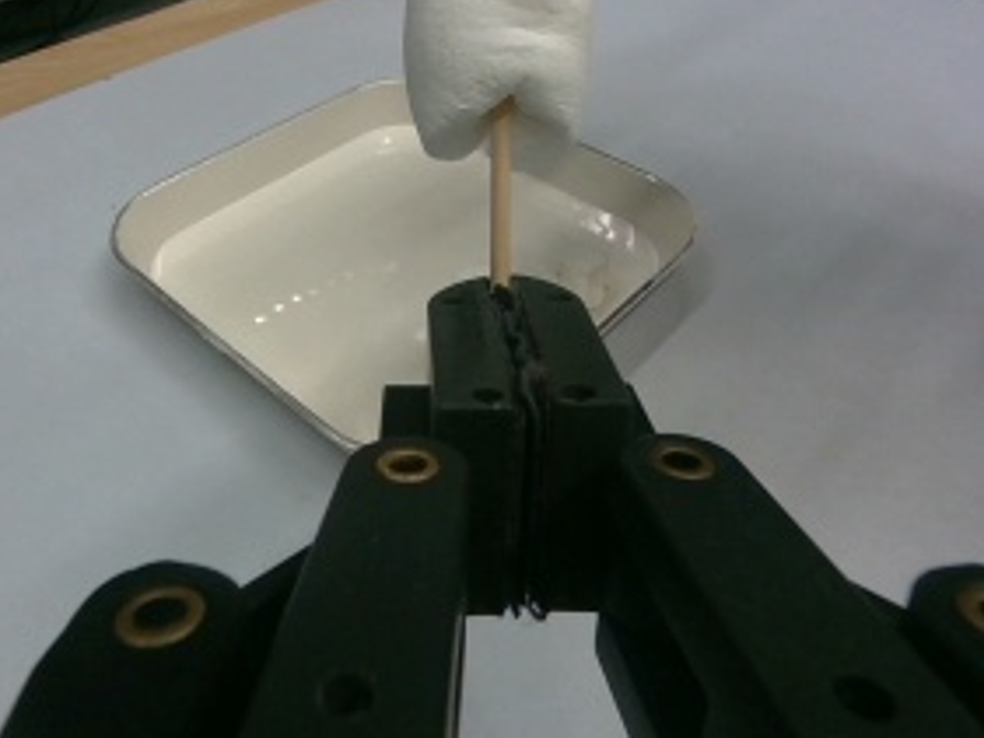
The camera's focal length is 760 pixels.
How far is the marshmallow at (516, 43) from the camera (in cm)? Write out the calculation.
Physical size ≈ 4.2 cm
Opposite edges: (404, 43), (590, 43)
Size in the image = 590 - 404 = 186 px
Depth = focal length × physical size / size in the image = 760 × 4.2 / 186 = 17.2 cm
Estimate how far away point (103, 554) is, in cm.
18.4
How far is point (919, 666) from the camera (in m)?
0.051
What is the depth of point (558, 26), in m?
0.166
